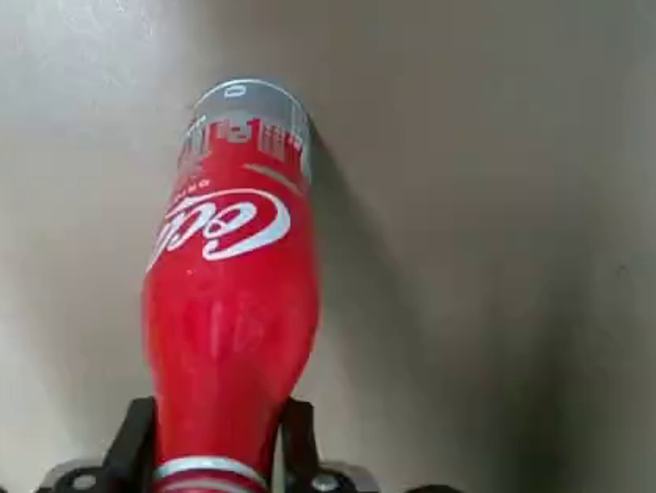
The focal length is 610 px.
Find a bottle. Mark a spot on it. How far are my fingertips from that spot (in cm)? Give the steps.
Where the fingertips would meet: pixel (223, 432), depth ≈ 15.6 cm
Bottle: pixel (229, 297), depth ≈ 15.2 cm
Ahead = object depth − fingertip depth = 15.2 − 15.6 = -0.4 cm
Right of the fingertips ≈ 0.2 cm
Down from the fingertips ≈ -3.5 cm
Distance = √(ahead² + right² + down²) = √((-0.4)² + 0.2² + (-3.5)²) = 3.5 cm
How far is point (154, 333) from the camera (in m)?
0.155
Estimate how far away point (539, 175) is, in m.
0.266
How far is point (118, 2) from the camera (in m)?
0.234
